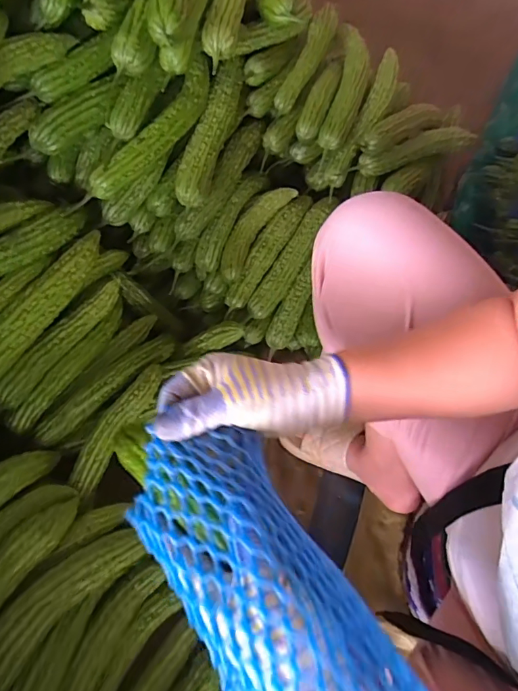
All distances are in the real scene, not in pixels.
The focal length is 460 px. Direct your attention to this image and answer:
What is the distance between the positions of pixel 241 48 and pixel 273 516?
27.28 inches

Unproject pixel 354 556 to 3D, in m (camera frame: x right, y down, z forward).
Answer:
(0.138, 0.306, 0.666)

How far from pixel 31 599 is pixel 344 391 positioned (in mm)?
456

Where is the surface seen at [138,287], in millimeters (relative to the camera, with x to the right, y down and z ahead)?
(-196, -94, 743)

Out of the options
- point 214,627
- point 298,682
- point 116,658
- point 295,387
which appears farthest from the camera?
point 116,658

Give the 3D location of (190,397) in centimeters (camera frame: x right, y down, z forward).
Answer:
(-5.1, 3.8, 34.0)

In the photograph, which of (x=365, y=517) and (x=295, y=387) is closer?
(x=295, y=387)

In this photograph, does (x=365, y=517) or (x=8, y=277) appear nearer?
(x=8, y=277)

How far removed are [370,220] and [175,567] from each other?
353 mm

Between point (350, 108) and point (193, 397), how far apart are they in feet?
2.026

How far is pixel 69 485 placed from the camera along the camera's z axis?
609mm

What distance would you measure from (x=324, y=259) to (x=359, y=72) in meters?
0.475

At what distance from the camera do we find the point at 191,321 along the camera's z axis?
2.636 ft

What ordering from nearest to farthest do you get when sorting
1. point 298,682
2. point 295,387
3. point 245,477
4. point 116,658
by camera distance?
point 298,682 < point 245,477 < point 295,387 < point 116,658

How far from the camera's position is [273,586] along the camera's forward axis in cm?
25.4

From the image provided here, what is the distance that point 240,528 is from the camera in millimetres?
278

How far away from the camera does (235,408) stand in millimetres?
327

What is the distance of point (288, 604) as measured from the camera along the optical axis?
251 mm

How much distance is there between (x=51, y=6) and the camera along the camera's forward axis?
565 mm

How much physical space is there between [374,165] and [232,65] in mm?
273

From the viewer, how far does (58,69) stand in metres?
0.600

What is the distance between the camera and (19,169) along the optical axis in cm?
67.4

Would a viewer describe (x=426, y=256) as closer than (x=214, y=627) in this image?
No
